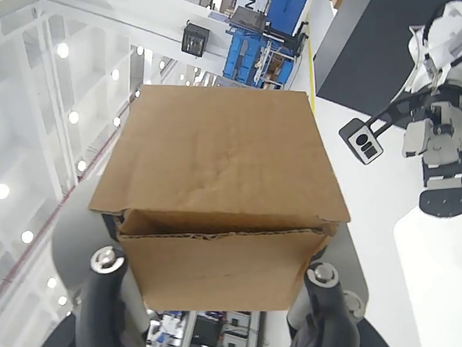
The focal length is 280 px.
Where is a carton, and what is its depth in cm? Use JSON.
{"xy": [212, 170], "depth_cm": 10.3}
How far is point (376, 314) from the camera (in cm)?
161.8
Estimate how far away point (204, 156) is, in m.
0.108
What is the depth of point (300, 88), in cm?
520.4
